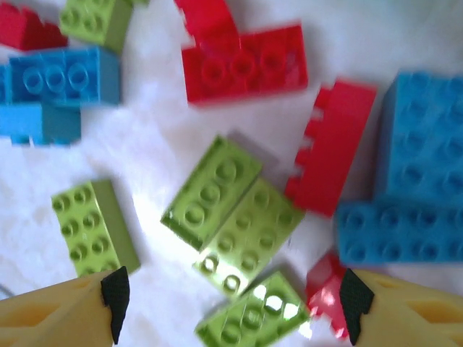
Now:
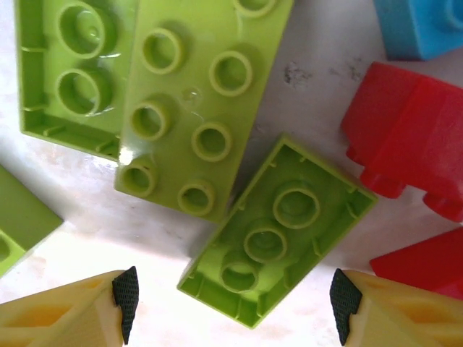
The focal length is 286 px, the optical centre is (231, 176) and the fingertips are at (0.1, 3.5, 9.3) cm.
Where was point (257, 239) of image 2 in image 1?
[247, 318]
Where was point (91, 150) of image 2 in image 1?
[188, 241]
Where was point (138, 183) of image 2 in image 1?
[204, 269]
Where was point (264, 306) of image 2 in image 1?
out of view
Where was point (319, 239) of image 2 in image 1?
[279, 327]
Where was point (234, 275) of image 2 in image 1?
[227, 335]
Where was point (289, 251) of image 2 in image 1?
[261, 330]
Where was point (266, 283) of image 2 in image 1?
[244, 345]
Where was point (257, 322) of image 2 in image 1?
out of view
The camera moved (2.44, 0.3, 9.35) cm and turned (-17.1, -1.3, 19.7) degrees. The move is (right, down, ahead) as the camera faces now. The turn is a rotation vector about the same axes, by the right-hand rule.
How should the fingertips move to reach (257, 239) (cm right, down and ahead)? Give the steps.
In image 1: (247, 318)
Lens distortion: small, but the point shifts too little to triangulate reliably
Estimated depth ≈ 9.4 cm
Right of the camera = (x - centre x) · depth / focal length = (257 - 231) · 9.4 / 286 = 0.9 cm
Down from the camera = (y - centre y) · depth / focal length = (239 - 176) · 9.4 / 286 = 2.1 cm
Offset = (right, down, depth) - fingertips = (0.9, 2.1, 9.4) - (0.1, 3.5, 9.3) = (0.8, -1.4, 0.1) cm
If I closed now, would that point be between the fingertips? maybe
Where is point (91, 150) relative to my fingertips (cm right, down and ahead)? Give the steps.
In image 1: (188, 241)
Lens distortion: small
With the camera's turn undone = (188, 241) rotated by (17.1, 1.3, -19.7) degrees = (205, 165)
Disparity in x = 205 - 91 = 114 px
Pixels from centre = 205 - 231 = -26 px
Depth = (focal length · move right - pixels from centre · move ahead) / disparity = (286 · 2.44 - (-26) · 9.35) / 114 = (697.84 - (-243.1)) / 114 = 940.94 / 114 = 8.3 cm
Right of the camera = (x - centre x) · depth / focal length = (91 - 231) · 8.3 / 286 = -4.1 cm
Down from the camera = (y - centre y) · depth / focal length = (150 - 176) · 8.3 / 286 = -0.8 cm
Offset = (right, down, depth) - fingertips = (-4.1, -0.8, 8.3) - (0.1, 3.5, 9.3) = (-4.2, -4.3, -1.0) cm
If I closed now, would that point be between the fingertips? no
